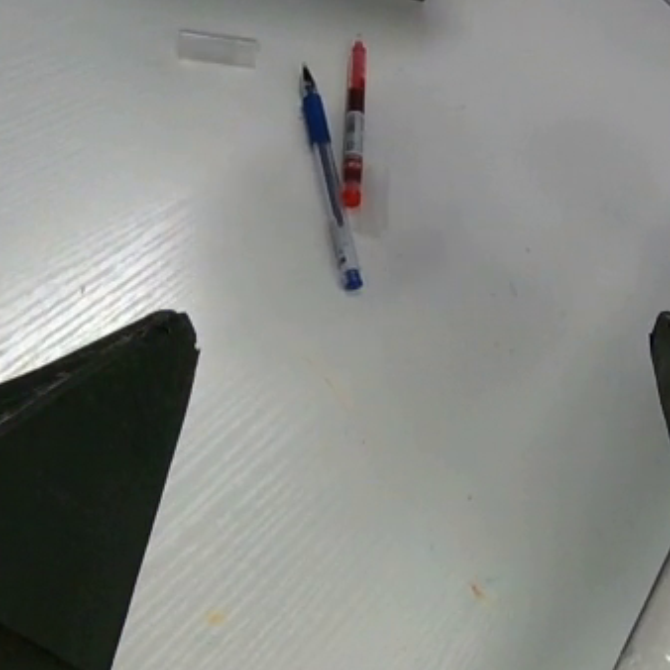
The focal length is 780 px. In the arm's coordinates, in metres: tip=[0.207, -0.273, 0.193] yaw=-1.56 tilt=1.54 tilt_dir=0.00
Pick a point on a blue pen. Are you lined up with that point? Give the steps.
Blue pen: pixel (316, 119)
Where the gripper would land if lowered straight down: (222, 559)
Gap right in the image ≈ 0.007 m
Gap up in the image ≈ 0.215 m
Image right, in the arm's axes = (cos(yaw), sin(yaw)) = (cos(-1.56), sin(-1.56)) = (0.011, -1.000)
Image up, in the arm's axes = (-sin(yaw), cos(yaw)) = (1.000, 0.011)
Move = gap right · image right + gap up · image up = 0.007 · (0.011, -1.000) + 0.215 · (1.000, 0.011) = (0.215, -0.005) m
Target = tip + move = (0.207, -0.273) + (0.215, -0.005) = (0.422, -0.278) m
Length of the move = √(0.215² + (-0.005)²) = 0.215 m
Lined up (within 0.02 m)? 0.215 ≥ 0.02, so no
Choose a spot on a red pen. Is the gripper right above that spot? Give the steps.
Red pen: pixel (355, 100)
Where the gripper would land if lowered straight down: (222, 559)
Gap right in the image ≈ 0.027 m
Gap up in the image ≈ 0.238 m
Image right, in the arm's axes = (cos(yaw), sin(yaw)) = (cos(-1.56), sin(-1.56)) = (0.011, -1.000)
Image up, in the arm's axes = (-sin(yaw), cos(yaw)) = (1.000, 0.011)
Move = gap right · image right + gap up · image up = 0.027 · (0.011, -1.000) + 0.238 · (1.000, 0.011) = (0.238, -0.024) m
Target = tip + move = (0.207, -0.273) + (0.238, -0.024) = (0.445, -0.297) m
Length of the move = √(0.238² + (-0.024)²) = 0.239 m
Lined up (within 0.02 m)? 0.239 ≥ 0.02, so no
